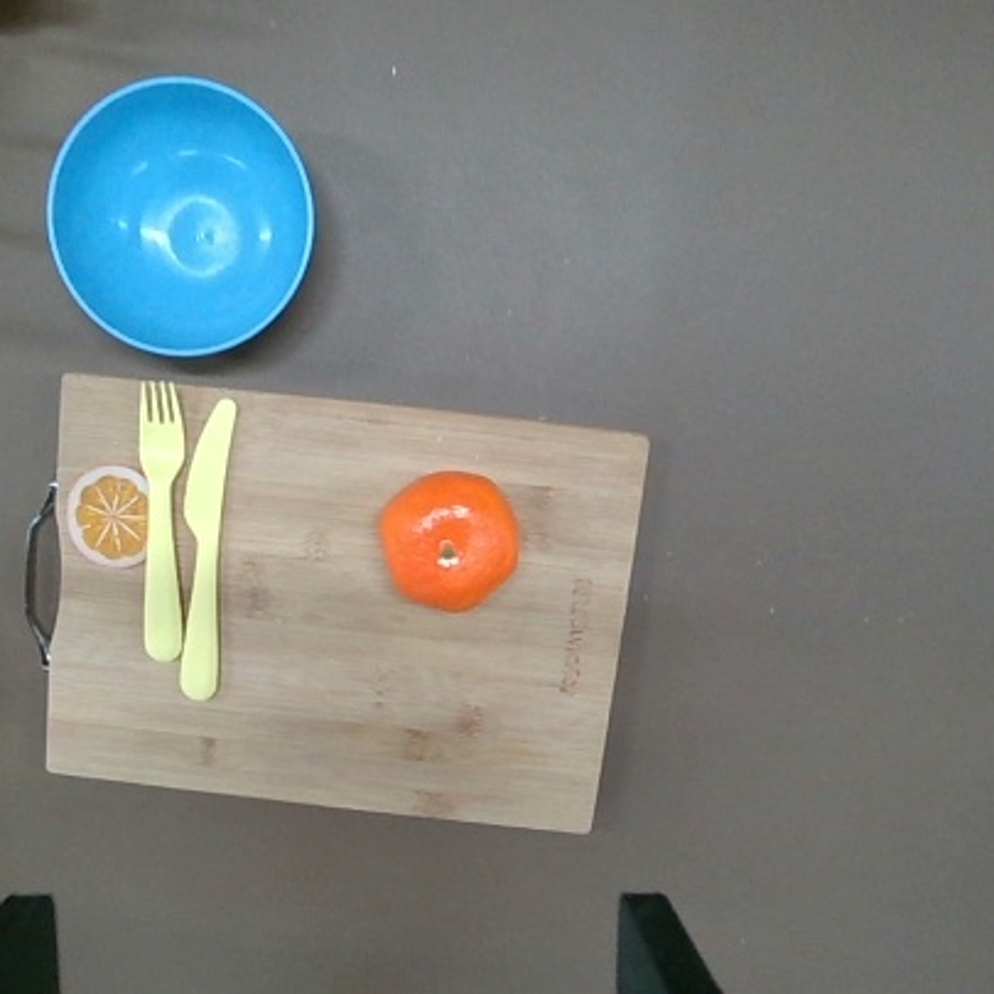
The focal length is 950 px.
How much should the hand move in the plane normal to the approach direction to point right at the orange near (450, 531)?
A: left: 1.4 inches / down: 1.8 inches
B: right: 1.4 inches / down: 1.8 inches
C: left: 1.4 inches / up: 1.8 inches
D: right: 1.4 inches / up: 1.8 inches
D
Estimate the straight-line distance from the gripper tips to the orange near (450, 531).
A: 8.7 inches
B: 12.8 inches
B
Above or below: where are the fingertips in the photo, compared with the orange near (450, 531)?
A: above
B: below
B
